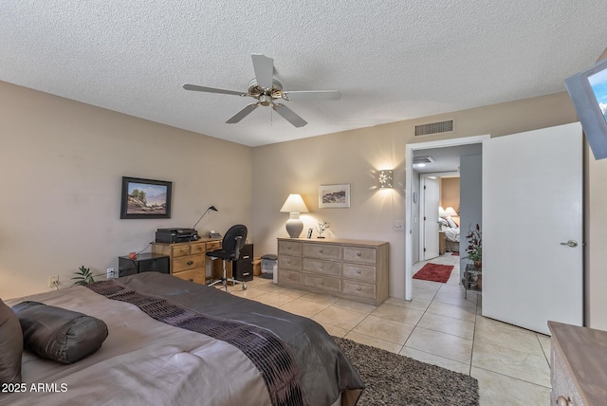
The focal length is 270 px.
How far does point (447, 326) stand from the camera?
295 cm

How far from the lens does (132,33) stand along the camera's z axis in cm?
200

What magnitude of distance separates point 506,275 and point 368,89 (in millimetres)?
2596

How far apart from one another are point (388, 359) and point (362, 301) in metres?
1.44

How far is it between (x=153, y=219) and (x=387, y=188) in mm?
3522

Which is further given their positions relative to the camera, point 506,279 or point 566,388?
point 506,279

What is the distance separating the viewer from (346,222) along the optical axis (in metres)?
4.42

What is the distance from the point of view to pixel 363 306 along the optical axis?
3559 mm

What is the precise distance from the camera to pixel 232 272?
15.6 ft

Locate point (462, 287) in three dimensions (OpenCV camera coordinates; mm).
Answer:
(2594, 1386, 4387)

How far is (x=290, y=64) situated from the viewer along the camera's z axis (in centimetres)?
239

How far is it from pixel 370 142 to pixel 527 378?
10.5ft

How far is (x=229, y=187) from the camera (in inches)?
203

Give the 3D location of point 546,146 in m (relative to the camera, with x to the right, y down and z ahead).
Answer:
(2.51, -0.58, 2.77)

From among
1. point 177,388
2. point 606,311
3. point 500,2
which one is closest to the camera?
point 177,388

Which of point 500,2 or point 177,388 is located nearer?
point 177,388

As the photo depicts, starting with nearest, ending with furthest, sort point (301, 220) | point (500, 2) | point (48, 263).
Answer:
point (500, 2) < point (48, 263) < point (301, 220)

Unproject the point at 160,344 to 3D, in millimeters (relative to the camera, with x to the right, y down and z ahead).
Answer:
(-611, 607, 1150)

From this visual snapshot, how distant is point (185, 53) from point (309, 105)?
5.04ft

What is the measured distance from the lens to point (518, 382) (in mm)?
2006

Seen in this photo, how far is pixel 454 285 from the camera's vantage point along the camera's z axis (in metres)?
4.60

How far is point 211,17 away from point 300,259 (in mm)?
3316
